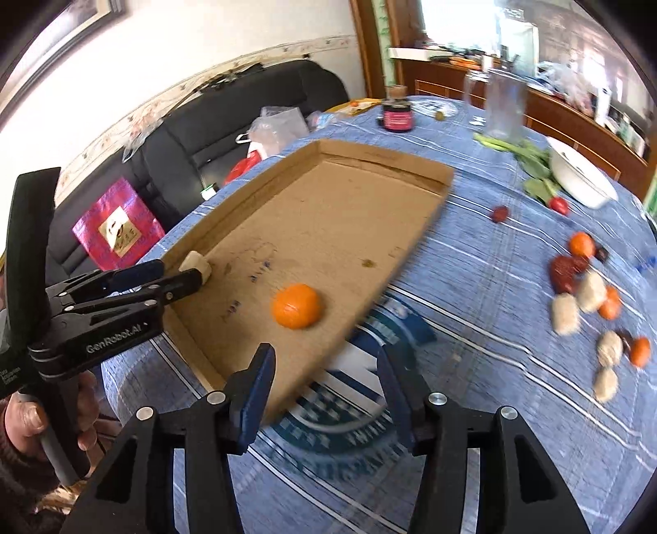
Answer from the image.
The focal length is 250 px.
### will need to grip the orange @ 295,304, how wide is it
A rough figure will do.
around 4 centimeters

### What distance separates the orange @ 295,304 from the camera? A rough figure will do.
around 18 centimeters

